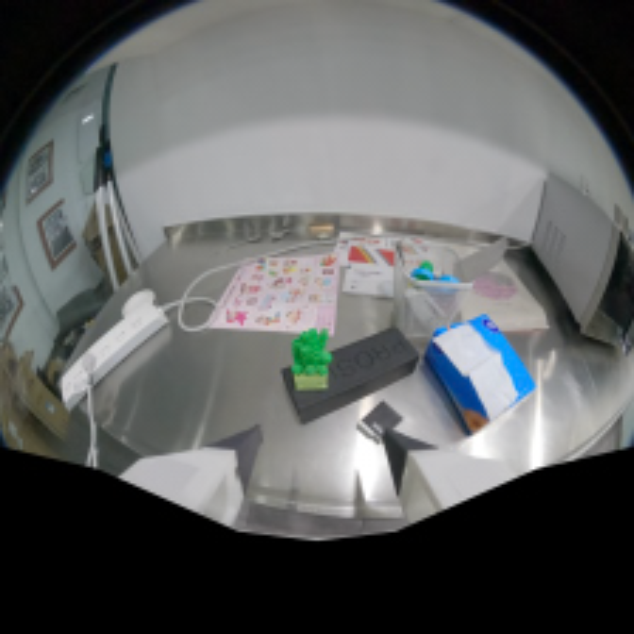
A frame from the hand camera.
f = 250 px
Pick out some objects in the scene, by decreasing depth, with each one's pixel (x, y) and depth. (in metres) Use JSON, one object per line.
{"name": "pink sticker sheet", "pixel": [292, 295], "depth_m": 0.423}
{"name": "white power strip", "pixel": [145, 321], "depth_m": 0.362}
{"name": "clear plastic container", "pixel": [420, 307], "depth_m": 0.294}
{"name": "black rectangular box", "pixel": [358, 369], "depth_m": 0.271}
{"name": "small black square object", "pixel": [383, 417], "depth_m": 0.250}
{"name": "green toy plant", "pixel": [312, 363], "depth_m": 0.231}
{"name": "blue and white package", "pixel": [488, 380], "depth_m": 0.215}

